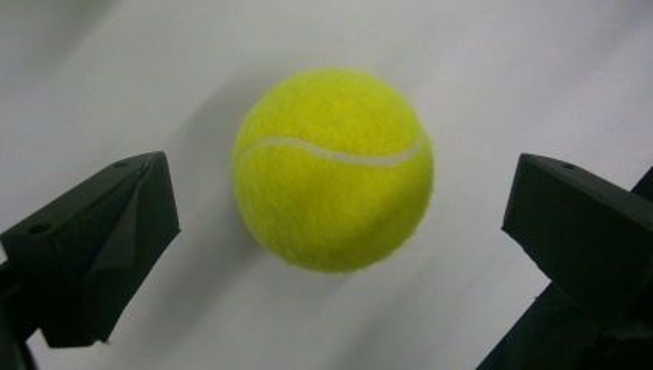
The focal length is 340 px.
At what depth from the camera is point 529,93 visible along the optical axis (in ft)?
0.561

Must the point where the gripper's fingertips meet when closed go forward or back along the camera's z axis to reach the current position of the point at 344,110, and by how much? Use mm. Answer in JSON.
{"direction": "back", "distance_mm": 20}

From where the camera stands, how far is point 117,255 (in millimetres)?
65

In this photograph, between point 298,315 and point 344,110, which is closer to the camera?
point 344,110

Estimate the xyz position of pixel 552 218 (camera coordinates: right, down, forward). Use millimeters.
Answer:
(53, 8, 78)

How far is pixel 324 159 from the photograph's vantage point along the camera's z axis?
0.085 metres

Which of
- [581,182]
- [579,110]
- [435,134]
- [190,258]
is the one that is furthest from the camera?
[579,110]

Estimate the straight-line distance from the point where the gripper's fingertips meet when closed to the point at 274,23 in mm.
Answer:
69

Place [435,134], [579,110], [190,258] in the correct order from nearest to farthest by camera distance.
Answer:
[190,258] → [435,134] → [579,110]

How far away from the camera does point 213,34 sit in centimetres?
12.7

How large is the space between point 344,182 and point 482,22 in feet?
0.409

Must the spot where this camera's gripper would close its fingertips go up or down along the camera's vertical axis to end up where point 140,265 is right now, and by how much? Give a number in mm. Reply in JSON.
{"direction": "down", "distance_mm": 22}

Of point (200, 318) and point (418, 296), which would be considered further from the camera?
point (418, 296)

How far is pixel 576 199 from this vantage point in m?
0.071

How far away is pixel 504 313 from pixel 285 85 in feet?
0.605

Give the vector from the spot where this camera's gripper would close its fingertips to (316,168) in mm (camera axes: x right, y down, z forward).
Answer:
(-7, 0, -23)

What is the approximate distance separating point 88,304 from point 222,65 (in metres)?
0.099

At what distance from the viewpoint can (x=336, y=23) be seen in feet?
0.454

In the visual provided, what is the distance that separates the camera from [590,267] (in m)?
0.069

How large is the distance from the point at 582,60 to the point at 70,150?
24.3 cm

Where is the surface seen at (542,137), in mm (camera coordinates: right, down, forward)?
(116, -26, 179)

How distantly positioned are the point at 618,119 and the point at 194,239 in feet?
0.777

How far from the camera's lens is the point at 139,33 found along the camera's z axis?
0.121 m

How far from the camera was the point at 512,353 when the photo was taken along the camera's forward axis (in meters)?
0.206

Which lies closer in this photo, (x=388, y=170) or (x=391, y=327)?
(x=388, y=170)

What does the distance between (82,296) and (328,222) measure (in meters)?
0.053

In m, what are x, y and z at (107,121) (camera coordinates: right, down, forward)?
(-0.082, -0.024, 0.123)
